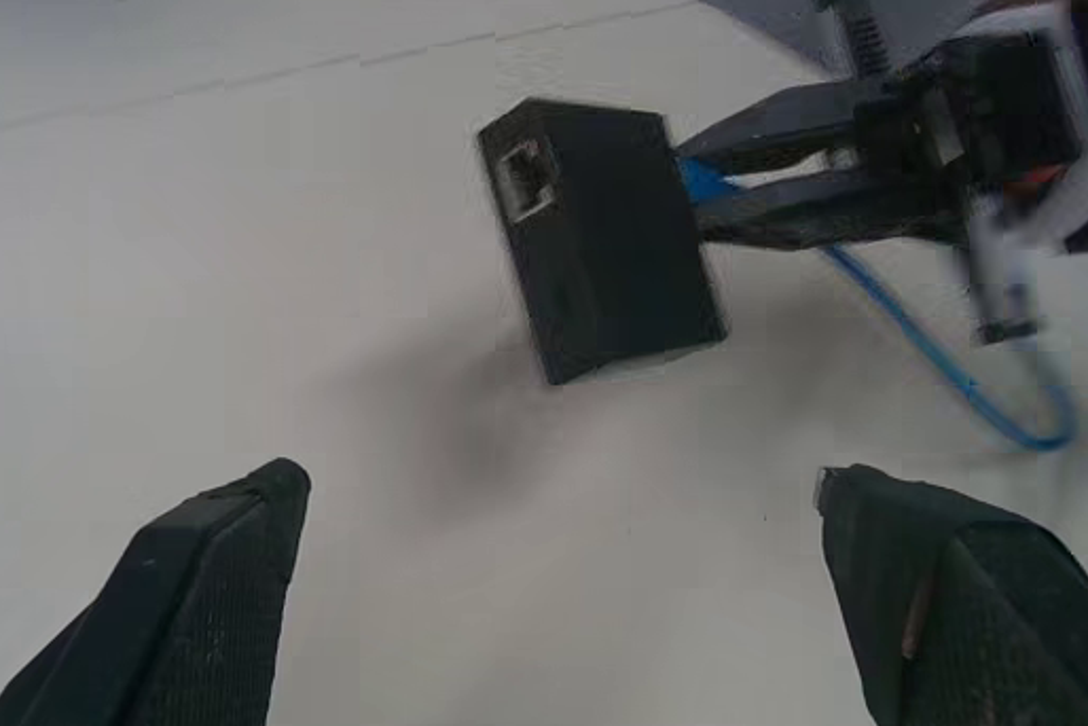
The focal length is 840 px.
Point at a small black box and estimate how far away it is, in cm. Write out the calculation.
Pixel: (591, 197)
Opposite edges: (565, 105), (635, 355)
Span in pixels = √((635 − 565)² + (355 − 105)²) = 260 px
Physical span ≈ 5.4 cm
Depth = focal length × physical span ÷ span in pixels = 840 × 5.4 ÷ 260 = 17.4 cm
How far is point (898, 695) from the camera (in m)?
0.08
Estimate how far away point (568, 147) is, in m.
0.17
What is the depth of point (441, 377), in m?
0.27
